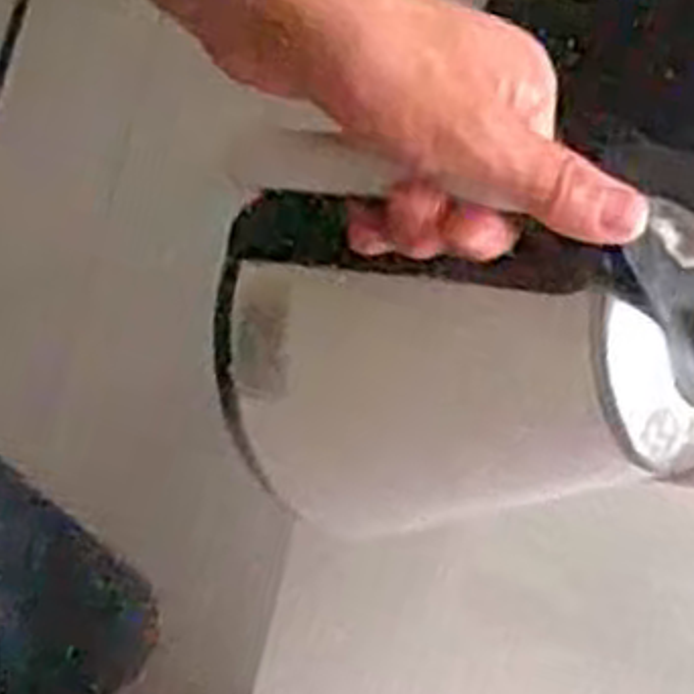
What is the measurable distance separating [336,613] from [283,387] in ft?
0.775

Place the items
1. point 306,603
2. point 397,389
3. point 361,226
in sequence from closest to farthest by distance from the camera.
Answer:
point 361,226 → point 397,389 → point 306,603

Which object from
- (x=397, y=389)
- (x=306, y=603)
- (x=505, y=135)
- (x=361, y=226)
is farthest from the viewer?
(x=306, y=603)

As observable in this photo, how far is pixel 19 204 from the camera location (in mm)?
544

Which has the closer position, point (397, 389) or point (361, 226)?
point (361, 226)

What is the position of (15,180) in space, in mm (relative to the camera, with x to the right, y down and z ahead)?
(-116, -58, 538)

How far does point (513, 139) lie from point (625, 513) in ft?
1.200

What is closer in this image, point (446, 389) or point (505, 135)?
point (505, 135)

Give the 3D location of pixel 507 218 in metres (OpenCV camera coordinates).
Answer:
(0.050, -0.040, 0.484)

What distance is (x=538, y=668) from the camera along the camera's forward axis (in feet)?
2.460

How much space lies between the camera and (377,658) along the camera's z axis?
0.754 metres

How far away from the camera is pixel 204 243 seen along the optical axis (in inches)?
21.42

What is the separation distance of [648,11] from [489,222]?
0.564 ft

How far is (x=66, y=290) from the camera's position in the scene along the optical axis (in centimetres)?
55.9

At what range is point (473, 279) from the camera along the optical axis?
0.516 meters

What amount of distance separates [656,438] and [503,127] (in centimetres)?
13.4

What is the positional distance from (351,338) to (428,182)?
8.9cm

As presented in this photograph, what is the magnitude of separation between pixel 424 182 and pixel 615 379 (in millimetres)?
95

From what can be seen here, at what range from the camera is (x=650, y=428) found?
1.693 ft

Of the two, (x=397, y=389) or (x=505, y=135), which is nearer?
(x=505, y=135)

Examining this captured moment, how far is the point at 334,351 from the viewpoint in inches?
21.72

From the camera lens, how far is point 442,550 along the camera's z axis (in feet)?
2.547

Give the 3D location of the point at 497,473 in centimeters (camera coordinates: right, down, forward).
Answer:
(5.4, 4.5, 55.3)
